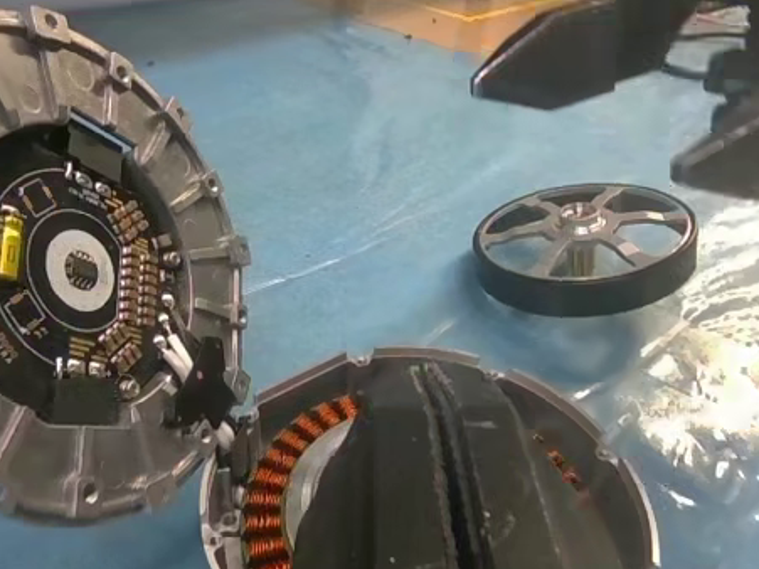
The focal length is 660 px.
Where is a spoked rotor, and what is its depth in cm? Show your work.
Pixel: (586, 239)
Edge pixels: (473, 249), (695, 249)
Size in the image = 695 - 473 = 222 px
Physical size ≈ 7.9 cm
Distance from the camera = focal length × physical size / size in the image = 660 × 7.9 / 222 = 23.5 cm
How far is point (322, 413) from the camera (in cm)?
16.4
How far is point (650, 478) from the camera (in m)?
0.190
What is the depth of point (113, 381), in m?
0.126
